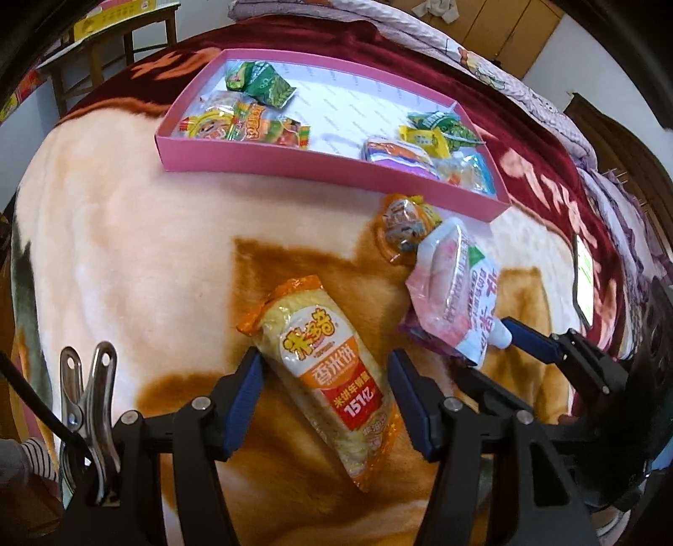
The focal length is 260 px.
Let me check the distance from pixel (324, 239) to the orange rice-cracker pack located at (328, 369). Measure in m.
About 0.081m

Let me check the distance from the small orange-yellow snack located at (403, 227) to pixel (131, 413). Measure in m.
About 0.165m

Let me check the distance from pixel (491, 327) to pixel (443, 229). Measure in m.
About 0.066m

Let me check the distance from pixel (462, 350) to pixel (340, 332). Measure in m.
About 0.063m

